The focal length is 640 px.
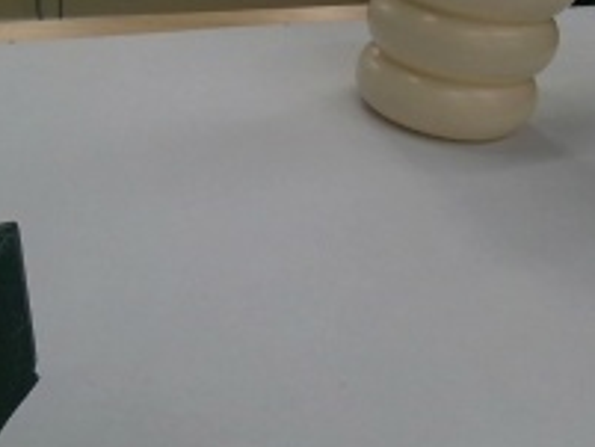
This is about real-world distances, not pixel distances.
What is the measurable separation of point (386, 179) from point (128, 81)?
16.2 centimetres

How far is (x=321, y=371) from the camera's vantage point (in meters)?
0.201

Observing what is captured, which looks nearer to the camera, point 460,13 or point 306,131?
point 460,13

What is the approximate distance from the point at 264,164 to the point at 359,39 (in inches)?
8.77

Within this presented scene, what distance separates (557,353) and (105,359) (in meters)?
0.152

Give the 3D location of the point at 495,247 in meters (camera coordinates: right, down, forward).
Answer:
(0.084, 0.010, 0.275)

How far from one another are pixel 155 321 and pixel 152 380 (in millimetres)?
25

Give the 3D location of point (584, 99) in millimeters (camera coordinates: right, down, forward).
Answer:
(196, -85, 446)

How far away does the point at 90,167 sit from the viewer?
0.925 feet

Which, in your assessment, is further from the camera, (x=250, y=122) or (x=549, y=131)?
(x=549, y=131)

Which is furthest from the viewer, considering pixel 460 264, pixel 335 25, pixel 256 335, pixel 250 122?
pixel 335 25

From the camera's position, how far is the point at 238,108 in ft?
1.170

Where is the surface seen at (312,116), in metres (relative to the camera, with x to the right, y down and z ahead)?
(0.008, -0.059, 0.360)

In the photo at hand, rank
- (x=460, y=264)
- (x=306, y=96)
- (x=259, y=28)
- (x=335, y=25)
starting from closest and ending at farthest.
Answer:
(x=460, y=264)
(x=306, y=96)
(x=259, y=28)
(x=335, y=25)

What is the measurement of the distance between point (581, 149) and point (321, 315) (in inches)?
8.97

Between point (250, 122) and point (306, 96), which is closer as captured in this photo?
point (250, 122)

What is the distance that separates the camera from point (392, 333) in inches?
8.70

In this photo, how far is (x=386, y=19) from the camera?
13.37 inches

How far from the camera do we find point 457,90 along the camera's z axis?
0.335 metres

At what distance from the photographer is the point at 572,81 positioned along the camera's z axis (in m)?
0.474

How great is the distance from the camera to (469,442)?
0.611 ft

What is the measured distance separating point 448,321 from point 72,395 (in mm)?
129

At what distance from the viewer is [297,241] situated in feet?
0.844
